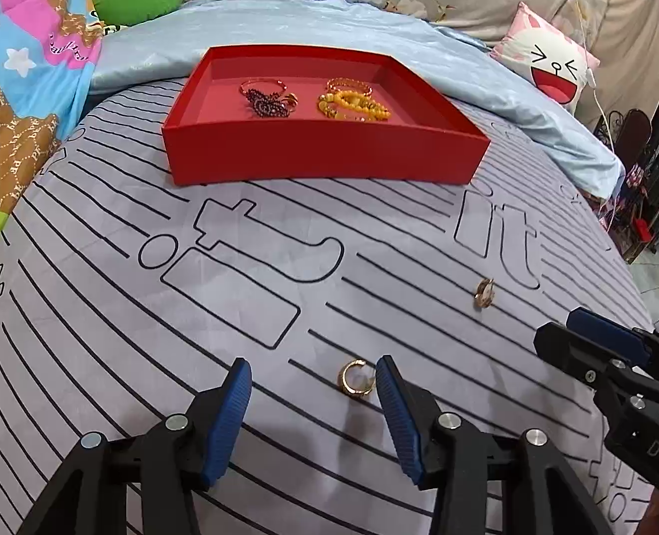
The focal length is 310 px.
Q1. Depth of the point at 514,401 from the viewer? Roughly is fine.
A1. 14cm.

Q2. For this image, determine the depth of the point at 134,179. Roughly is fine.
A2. 19cm.

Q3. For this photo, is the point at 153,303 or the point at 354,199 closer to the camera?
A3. The point at 153,303.

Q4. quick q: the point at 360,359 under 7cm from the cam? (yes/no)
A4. No.

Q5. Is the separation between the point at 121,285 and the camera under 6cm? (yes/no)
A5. No.

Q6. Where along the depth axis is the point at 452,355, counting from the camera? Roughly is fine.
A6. 15cm.

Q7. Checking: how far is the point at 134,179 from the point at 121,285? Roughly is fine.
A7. 10cm.

